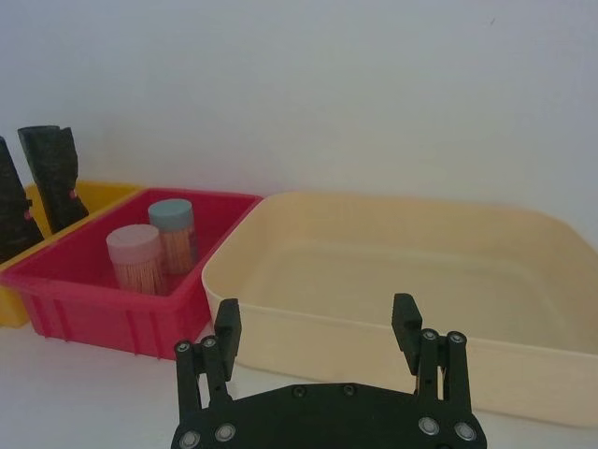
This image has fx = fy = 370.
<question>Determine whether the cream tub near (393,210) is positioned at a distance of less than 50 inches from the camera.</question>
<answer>Yes.</answer>
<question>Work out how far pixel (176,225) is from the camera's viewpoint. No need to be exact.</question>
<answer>Looking through the camera, pixel (176,225) is about 16 inches away.</answer>
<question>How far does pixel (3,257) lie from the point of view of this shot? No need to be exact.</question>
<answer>Pixel (3,257) lies at roughly 15 inches from the camera.</answer>
